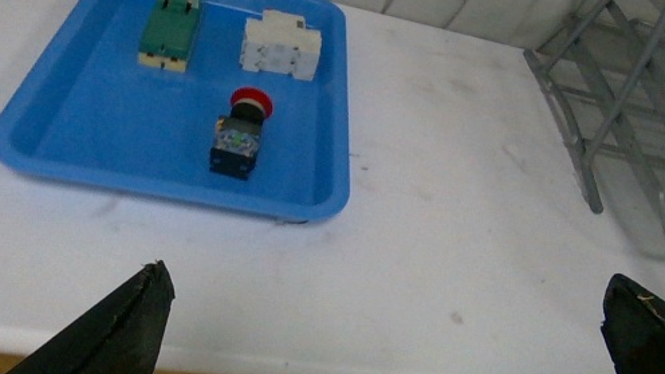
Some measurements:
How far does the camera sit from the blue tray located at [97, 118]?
The range from the camera to the blue tray is 440 mm.
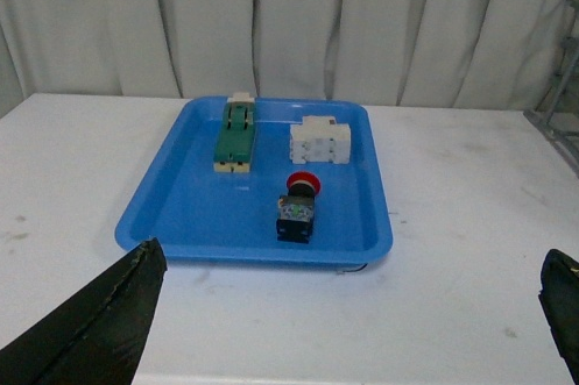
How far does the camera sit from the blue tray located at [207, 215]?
The range from the camera to the blue tray is 503 mm.
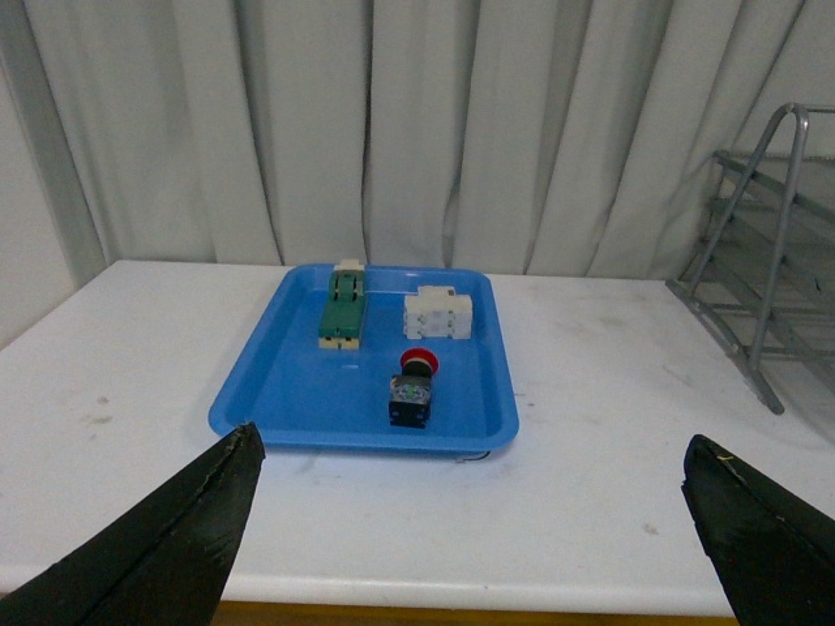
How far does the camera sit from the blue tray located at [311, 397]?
The range from the camera to the blue tray is 504 mm.
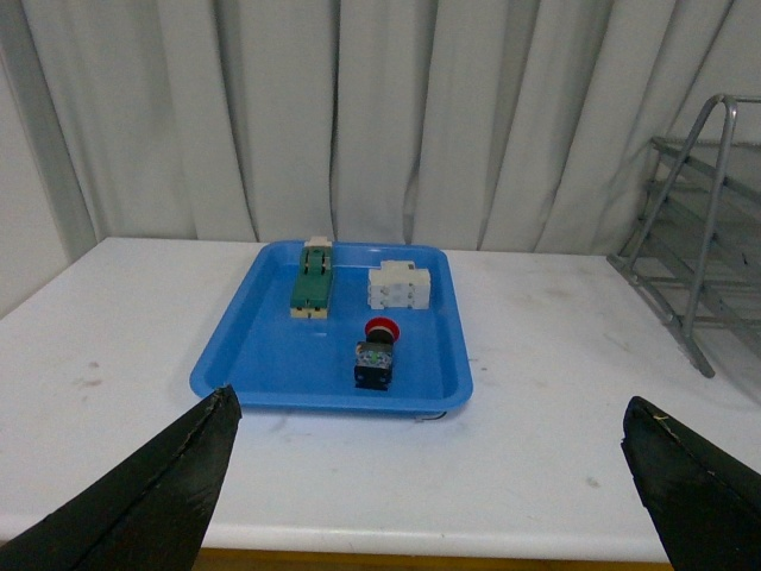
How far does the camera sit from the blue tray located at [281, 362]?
The range from the camera to the blue tray is 503 mm.
